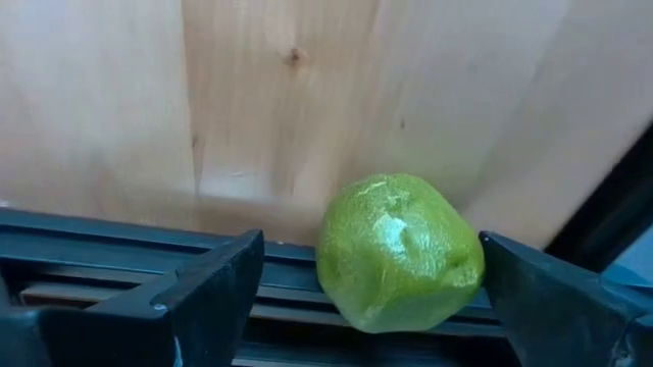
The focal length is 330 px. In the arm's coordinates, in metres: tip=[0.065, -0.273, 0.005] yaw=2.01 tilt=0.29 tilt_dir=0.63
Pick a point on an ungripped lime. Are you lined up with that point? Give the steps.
Ungripped lime: pixel (401, 253)
Where the gripper would land: (359, 244)
Error right in the image ≈ 0.009 m
Error up in the image ≈ 0.014 m, ignoring height (the point only appears below the landing spot because of the viewpoint)
Image right, in the arm's axes = (cos(yaw), sin(yaw)) = (cos(2.01), sin(2.01)) = (-0.425, 0.905)
Image up, in the arm's axes = (-sin(yaw), cos(yaw)) = (-0.905, -0.425)
Move = error right * image right + error up * image up = 0.009 * (-0.425, 0.905) + 0.014 * (-0.905, -0.425) = (-0.016, 0.002) m
New position = tip + move = (0.065, -0.273) + (-0.016, 0.002) = (0.049, -0.271) m
Length of the move = sqrt((-0.016)^2 + 0.002^2) = 0.016 m
Lined up (within 0.02 m)? 0.016 < 0.02, so yes
